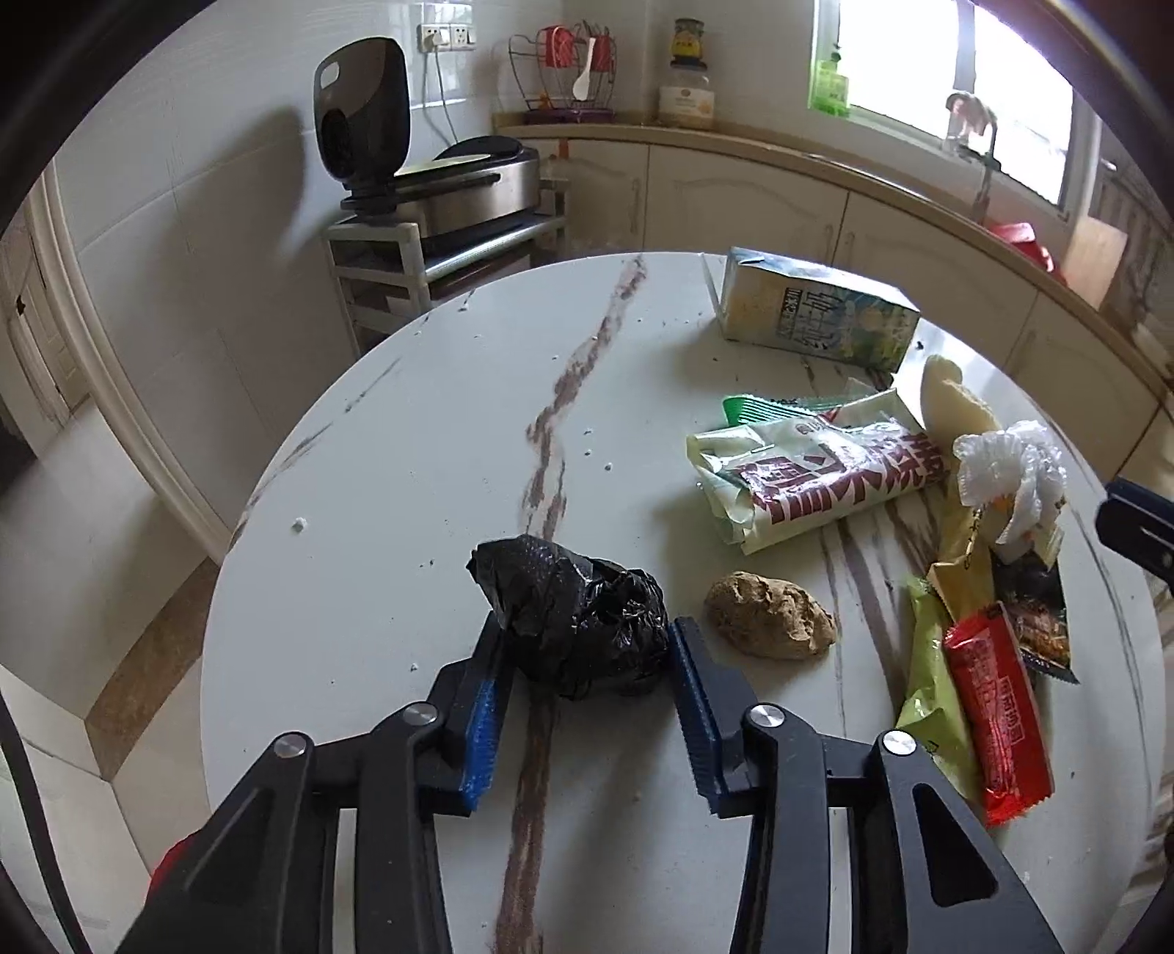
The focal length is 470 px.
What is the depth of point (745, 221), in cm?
78.4
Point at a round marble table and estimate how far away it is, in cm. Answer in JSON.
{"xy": [412, 456], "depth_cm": 19.2}
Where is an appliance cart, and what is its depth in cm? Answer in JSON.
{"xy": [412, 271], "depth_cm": 65.5}
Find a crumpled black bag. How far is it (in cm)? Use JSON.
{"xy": [577, 613], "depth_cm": 10.5}
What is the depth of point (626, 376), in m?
0.230
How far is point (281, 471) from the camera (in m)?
0.187
